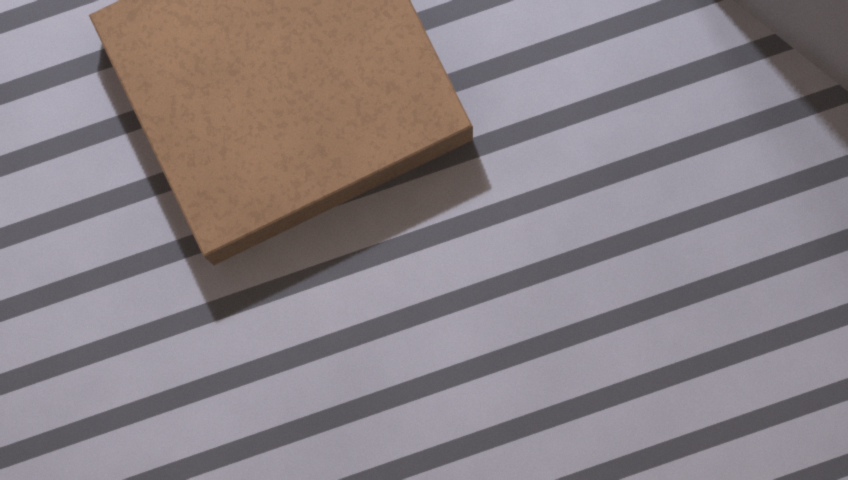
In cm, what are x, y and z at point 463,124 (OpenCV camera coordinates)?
(1.6, -4.8, 92.9)

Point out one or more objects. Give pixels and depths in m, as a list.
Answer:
- box (279, 105): 0.932 m

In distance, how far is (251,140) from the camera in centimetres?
93.0

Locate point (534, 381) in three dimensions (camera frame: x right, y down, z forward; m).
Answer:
(0.047, 0.060, 0.953)

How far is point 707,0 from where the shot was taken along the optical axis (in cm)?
97.0

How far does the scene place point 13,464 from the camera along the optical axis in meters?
0.955

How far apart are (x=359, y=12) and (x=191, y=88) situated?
0.077 metres

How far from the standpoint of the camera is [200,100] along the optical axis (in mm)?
933

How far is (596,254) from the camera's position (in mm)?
959

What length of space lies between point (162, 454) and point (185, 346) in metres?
0.047

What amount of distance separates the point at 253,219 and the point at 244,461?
0.347 ft

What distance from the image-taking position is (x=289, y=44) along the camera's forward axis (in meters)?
0.934

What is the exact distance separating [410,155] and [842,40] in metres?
0.181

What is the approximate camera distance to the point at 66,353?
960 millimetres

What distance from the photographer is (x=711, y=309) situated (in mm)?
955
